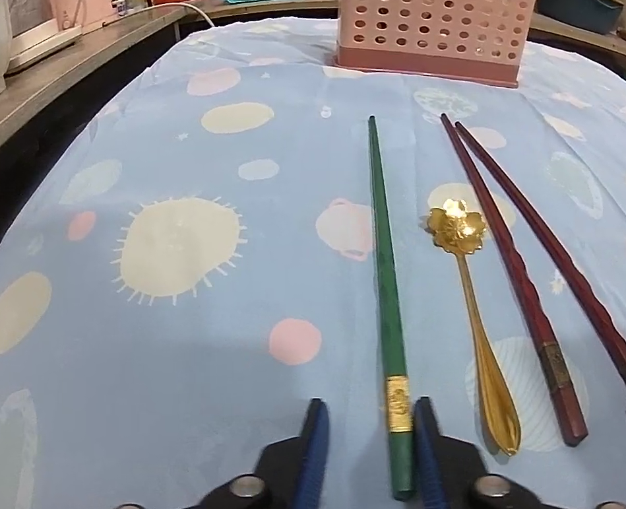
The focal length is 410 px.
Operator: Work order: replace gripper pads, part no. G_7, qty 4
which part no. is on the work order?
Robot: G_7
Operator: From where this photo was taken, how far away is the worktop seen at x=171, y=351? Answer in millimeters. Number only.
Robot: 144
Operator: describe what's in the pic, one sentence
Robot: A gripper is over a table with a light blue patterned cloth, holding chopsticks and a small spoon, with a pink perforated basket at the back.
Operator: i need the depth for the gold flower spoon seen at x=474, y=331
Answer in millimeters. Number only.
Robot: 143
Operator: I'd like the distance from the camera to the spot at pixel x=244, y=116. Answer in millimeters. Number only.
Robot: 284
Operator: If you measured straight from the spot at pixel x=244, y=116 to the worktop seen at x=171, y=351 with a ruler, what would you get? Answer in millimeters. Number only.
Robot: 196
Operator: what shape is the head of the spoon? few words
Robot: like a flower
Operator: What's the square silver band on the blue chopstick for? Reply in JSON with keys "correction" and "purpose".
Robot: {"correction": "there's no blue chopstick with a silver band; the chopstick is green and its band is gold", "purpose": "looks decorative"}
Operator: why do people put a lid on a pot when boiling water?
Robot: It traps heat so the water boils faster.
